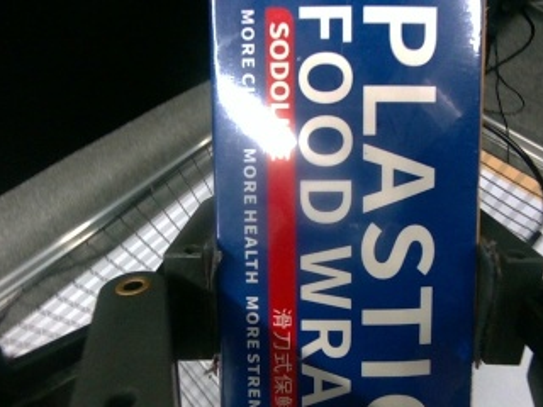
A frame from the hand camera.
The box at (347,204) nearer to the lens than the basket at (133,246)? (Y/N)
Y

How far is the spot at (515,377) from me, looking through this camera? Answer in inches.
approximately 12 inches

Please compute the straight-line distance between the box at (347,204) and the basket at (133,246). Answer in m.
approximately 0.39 meters

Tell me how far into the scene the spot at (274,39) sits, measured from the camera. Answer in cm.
approximately 6 centimeters

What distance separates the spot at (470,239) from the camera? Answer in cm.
approximately 6 centimeters

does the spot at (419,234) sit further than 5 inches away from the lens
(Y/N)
N

